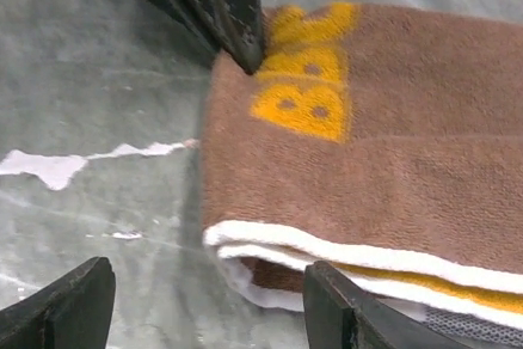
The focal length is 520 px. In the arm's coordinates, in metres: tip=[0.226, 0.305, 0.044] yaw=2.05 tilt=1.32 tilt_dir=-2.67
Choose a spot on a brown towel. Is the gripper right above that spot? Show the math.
Brown towel: pixel (475, 157)
Going straight down, the gripper lands at: (206, 308)
Gap right in the picture ≈ 0.098 m
Gap up in the picture ≈ 0.052 m
Picture right, in the arm's axes = (cos(yaw), sin(yaw)) = (cos(2.05), sin(2.05)) = (-0.461, 0.887)
Picture up, in the arm's axes = (-sin(yaw), cos(yaw)) = (-0.887, -0.461)
Move = gap right × picture right + gap up × picture up = 0.098 × (-0.461, 0.887) + 0.052 × (-0.887, -0.461) = (-0.091, 0.063) m
Goal = tip + move = (0.226, 0.305) + (-0.091, 0.063) = (0.135, 0.368) m
Length of the move = √((-0.091)² + 0.063²) = 0.111 m
Lined up (within 0.02 m)? 0.111 ≥ 0.02, so no
